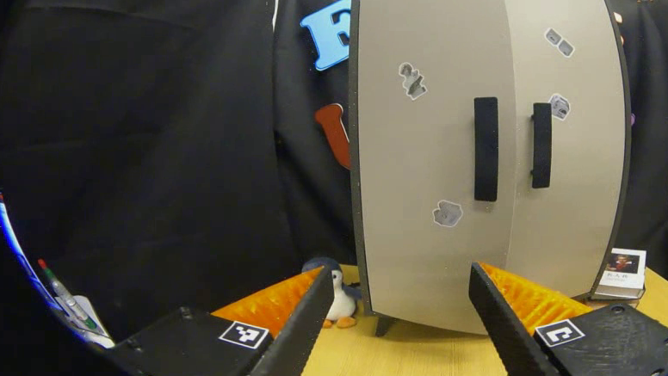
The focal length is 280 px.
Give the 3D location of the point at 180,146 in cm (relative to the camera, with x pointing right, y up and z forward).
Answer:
(-49.2, 12.0, 76.3)

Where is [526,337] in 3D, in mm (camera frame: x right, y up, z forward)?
(60, -65, 66)

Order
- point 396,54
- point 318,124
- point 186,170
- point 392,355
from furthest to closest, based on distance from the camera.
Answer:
point 318,124
point 186,170
point 392,355
point 396,54

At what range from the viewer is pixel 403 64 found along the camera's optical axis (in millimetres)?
343

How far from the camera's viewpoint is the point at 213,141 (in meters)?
0.869

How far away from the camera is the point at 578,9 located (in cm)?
20.0

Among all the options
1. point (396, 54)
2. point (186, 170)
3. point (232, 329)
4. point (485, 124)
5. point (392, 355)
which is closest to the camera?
point (232, 329)

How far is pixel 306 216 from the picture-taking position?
124.8 centimetres

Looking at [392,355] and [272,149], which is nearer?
[392,355]

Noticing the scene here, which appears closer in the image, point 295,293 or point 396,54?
point 295,293

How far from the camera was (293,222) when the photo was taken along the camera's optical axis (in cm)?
126.3

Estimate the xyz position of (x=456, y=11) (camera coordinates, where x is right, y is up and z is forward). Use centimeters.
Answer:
(15.1, 26.4, 26.5)

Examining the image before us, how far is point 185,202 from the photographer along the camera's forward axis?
800 mm

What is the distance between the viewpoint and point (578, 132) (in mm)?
262

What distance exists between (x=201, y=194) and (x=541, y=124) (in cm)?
92.4

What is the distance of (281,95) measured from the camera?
3.591 ft

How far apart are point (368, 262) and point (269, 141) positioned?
2.619 ft

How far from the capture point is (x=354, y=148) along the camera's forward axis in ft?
1.404

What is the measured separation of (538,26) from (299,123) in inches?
38.78

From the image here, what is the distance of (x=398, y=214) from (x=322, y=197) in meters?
0.814

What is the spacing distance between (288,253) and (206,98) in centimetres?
80.9

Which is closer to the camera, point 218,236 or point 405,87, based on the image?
point 405,87

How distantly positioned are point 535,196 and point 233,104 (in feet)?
3.146
